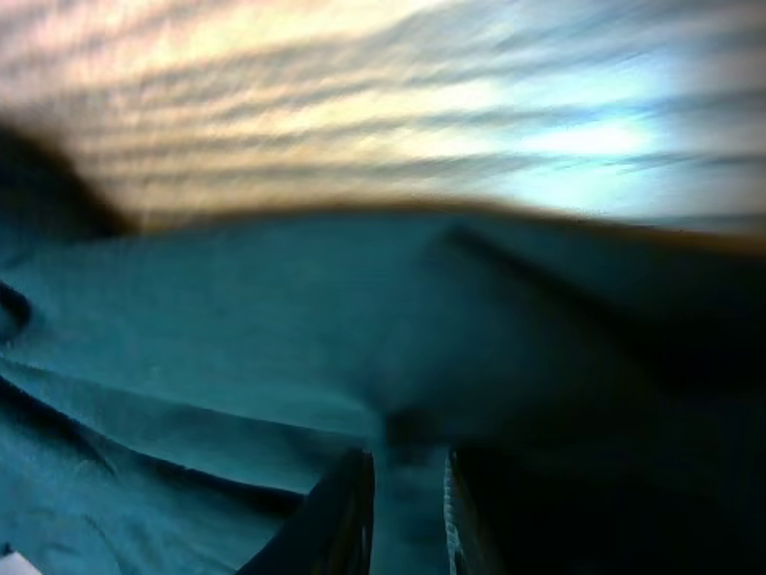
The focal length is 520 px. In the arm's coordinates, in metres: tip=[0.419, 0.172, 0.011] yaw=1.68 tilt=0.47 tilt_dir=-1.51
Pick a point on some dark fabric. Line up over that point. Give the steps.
Dark fabric: pixel (221, 320)
Where the gripper would land: (421, 454)
Gap right in the picture ≈ -0.046 m
Gap up in the picture ≈ 0.020 m
Picture right, in the arm's axes = (cos(yaw), sin(yaw)) = (cos(1.68), sin(1.68)) = (-0.109, 0.994)
Picture up, in the arm's axes = (-sin(yaw), cos(yaw)) = (-0.994, -0.109)
Move = gap right × picture right + gap up × picture up = -0.046 × (-0.109, 0.994) + 0.020 × (-0.994, -0.109) = (-0.015, -0.048) m
Target = tip + move = (0.419, 0.172) + (-0.015, -0.048) = (0.404, 0.124) m
Length of the move = √((-0.015)² + (-0.048)²) = 0.050 m
Lined up before moving (within 0.02 m)? 0.050 ≥ 0.02, so no
